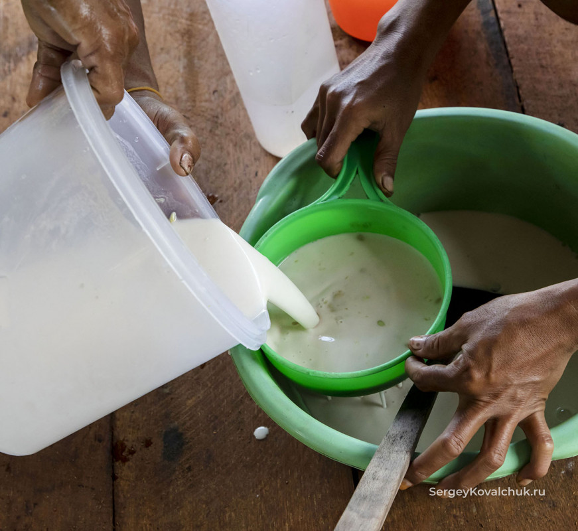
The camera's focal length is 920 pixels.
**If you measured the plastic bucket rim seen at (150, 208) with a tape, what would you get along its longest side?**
24.0 centimeters

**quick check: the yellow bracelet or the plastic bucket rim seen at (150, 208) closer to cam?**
the plastic bucket rim

